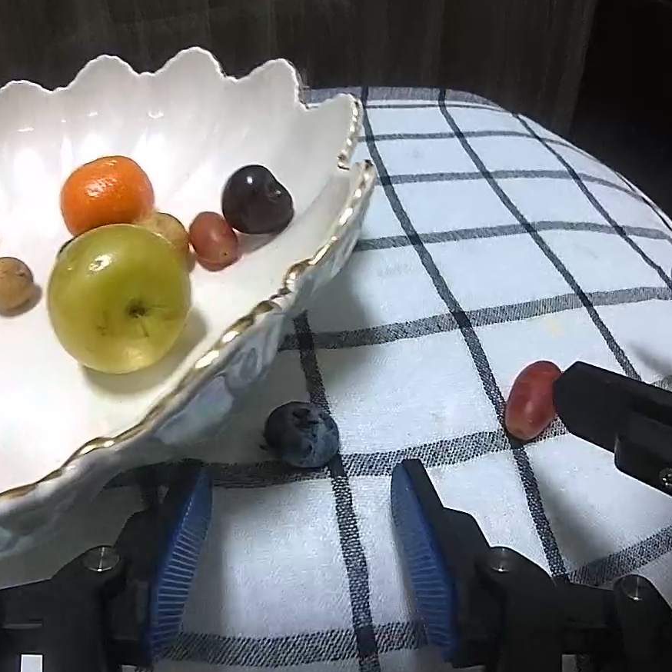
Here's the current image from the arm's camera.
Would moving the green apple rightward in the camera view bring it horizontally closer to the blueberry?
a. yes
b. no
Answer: a
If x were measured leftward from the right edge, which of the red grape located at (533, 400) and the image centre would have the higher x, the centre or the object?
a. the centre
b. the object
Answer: a
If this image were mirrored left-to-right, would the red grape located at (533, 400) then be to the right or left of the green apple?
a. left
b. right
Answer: a
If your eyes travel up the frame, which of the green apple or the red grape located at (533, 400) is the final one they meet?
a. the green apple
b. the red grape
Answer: a
